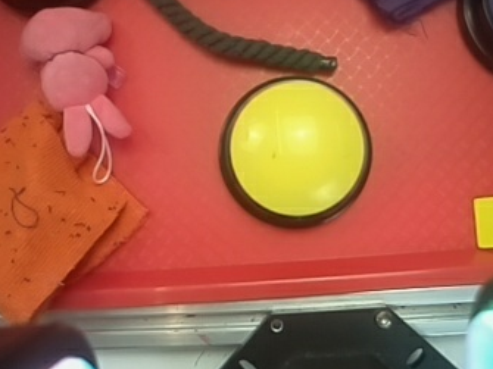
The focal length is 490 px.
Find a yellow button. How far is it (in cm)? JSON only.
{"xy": [296, 147], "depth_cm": 25.7}
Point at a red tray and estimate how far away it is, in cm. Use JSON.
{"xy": [417, 188], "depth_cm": 29.0}
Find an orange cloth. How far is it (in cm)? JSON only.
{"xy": [19, 210], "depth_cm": 25.1}
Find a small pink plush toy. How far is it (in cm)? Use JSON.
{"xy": [75, 77], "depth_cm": 25.5}
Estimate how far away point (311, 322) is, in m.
0.265
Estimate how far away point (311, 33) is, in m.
0.293
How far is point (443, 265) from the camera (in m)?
0.279
